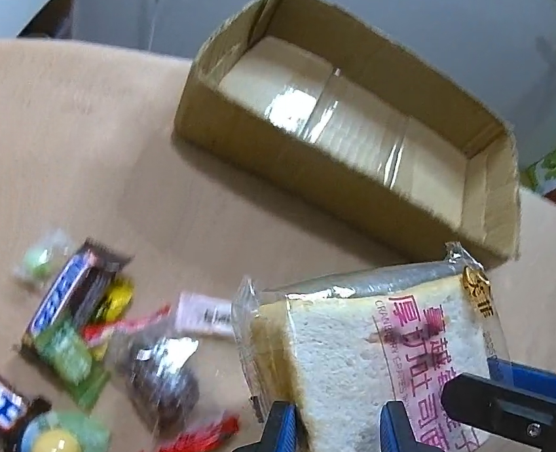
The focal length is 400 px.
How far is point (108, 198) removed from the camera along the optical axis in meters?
0.239

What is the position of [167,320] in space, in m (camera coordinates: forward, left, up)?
(0.216, 0.063, -0.050)

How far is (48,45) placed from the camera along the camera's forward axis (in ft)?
0.910

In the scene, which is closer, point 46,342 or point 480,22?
point 46,342

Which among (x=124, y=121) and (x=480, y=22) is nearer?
(x=124, y=121)

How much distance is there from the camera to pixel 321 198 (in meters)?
0.271

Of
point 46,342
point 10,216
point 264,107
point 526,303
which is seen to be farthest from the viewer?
point 526,303

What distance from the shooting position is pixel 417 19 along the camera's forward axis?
64.0cm

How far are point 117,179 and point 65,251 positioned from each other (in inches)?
2.29

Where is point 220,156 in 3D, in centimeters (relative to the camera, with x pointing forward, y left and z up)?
(27.6, 4.0, 4.9)

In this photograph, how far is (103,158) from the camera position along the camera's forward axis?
250 millimetres

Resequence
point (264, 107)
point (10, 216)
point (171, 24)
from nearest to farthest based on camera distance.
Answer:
point (10, 216) → point (264, 107) → point (171, 24)

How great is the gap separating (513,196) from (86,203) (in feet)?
1.042

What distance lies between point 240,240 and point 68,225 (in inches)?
4.34

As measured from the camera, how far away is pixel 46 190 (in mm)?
226

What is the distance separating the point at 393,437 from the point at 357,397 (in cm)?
2.8

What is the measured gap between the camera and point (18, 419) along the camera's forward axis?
0.149 m

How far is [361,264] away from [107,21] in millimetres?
717

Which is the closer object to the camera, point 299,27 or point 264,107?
point 264,107

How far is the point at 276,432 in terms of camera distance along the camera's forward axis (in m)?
0.093

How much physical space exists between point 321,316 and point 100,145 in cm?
20.9

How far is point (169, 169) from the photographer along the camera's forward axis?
26.2 centimetres

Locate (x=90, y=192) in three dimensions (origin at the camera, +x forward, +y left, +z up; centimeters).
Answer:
(23.6, 11.8, 2.5)
